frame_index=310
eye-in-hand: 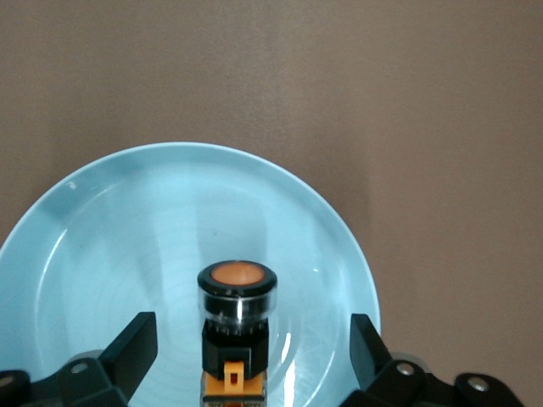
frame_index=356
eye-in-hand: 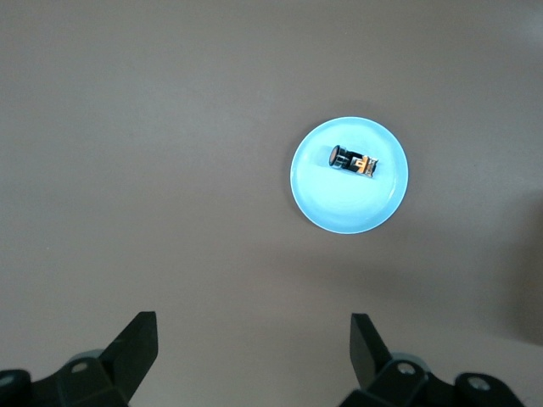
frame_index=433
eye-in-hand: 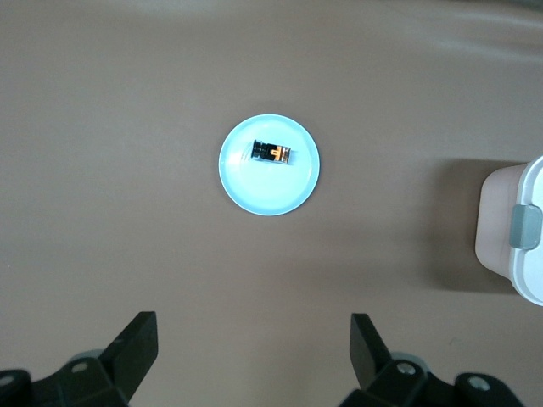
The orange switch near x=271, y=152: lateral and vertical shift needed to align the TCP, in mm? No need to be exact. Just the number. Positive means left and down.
[-6, -121]
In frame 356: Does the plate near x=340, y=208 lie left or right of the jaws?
right
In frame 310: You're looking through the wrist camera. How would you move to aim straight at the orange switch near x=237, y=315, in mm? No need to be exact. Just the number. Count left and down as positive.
[+4, -21]
